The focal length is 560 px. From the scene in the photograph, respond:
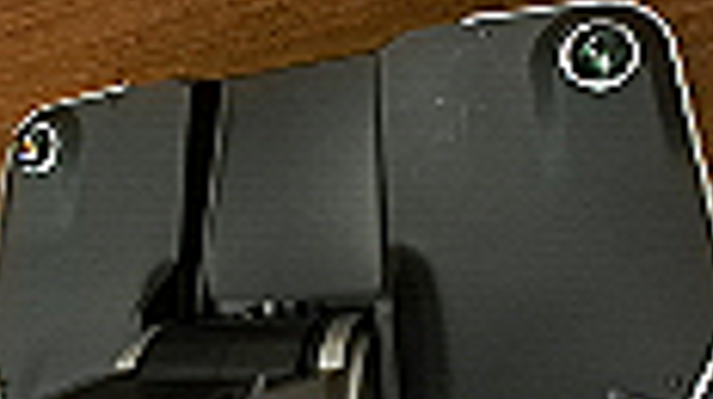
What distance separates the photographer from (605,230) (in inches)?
15.50

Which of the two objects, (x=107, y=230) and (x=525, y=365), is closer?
(x=525, y=365)

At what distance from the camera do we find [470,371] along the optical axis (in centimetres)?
39.3

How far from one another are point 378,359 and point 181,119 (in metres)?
0.303

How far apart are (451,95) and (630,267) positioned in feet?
0.600

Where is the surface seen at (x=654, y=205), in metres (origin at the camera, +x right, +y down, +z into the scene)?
(0.208, 0.004, 0.388)

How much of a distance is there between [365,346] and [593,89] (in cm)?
25.1

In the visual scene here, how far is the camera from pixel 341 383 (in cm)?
33.2

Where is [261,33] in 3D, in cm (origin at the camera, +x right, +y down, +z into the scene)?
(-13.6, -23.7, 78.0)

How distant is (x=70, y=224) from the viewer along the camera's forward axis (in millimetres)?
549

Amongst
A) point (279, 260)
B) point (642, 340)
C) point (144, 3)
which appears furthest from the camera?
point (144, 3)

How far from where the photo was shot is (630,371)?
0.374 meters

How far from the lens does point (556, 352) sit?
0.386 meters

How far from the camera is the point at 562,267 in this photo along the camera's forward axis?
1.301ft

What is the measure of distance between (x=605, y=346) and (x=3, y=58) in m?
1.014

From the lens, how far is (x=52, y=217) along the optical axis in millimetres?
558

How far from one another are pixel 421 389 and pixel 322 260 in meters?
0.139

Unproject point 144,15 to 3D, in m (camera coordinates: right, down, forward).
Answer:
(-0.327, -0.286, 0.845)

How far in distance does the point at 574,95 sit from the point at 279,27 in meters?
0.476

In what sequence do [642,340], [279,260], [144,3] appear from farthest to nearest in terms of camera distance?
[144,3] > [279,260] > [642,340]

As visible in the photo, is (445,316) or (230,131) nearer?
(445,316)

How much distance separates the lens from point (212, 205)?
0.534 metres
